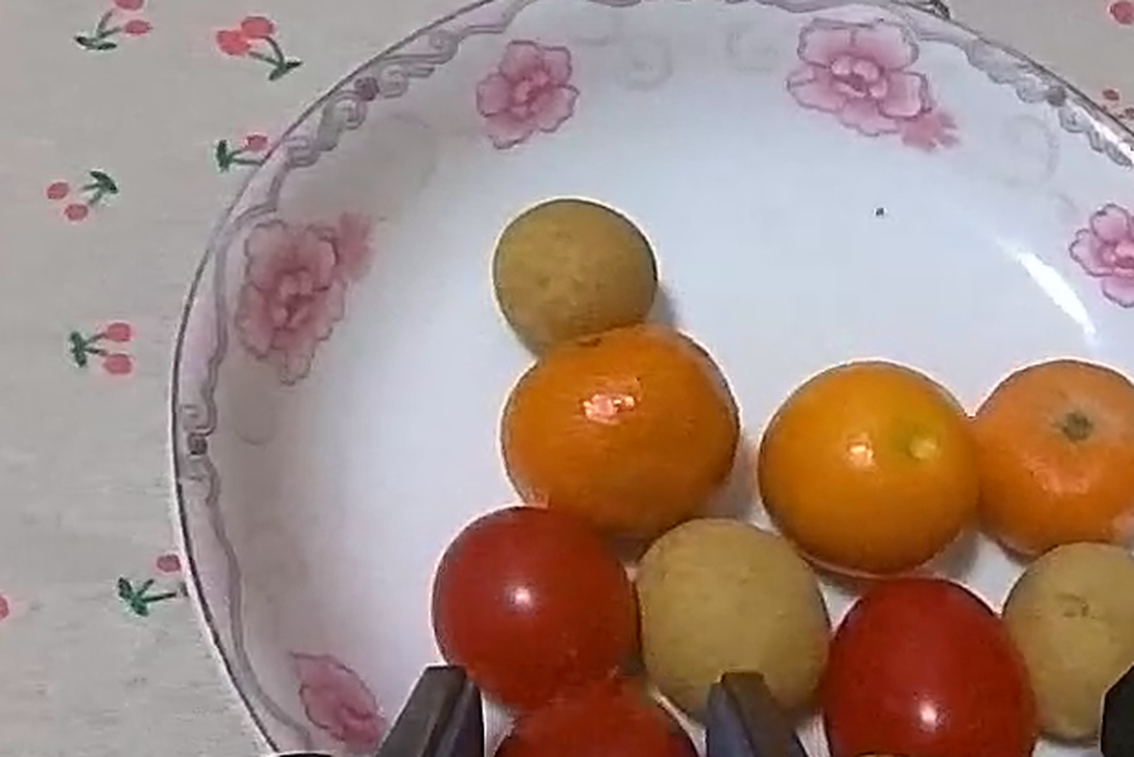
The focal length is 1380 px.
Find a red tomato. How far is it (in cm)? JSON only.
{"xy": [534, 605], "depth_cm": 17.9}
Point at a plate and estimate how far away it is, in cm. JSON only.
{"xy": [842, 172], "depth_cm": 25.3}
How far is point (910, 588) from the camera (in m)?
0.190
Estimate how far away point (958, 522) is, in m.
0.197
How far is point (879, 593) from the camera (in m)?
0.192
